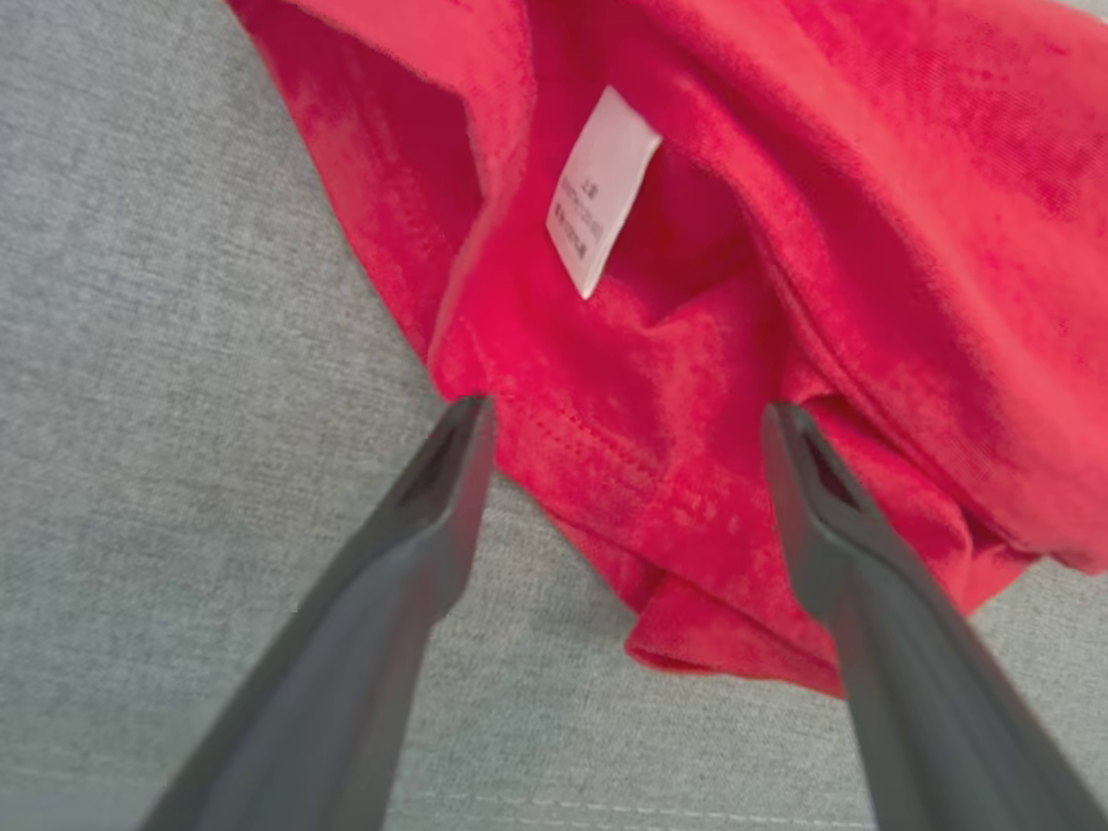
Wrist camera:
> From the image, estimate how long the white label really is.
2.8 cm.
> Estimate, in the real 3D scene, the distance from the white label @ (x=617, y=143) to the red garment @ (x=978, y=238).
6.4 cm.
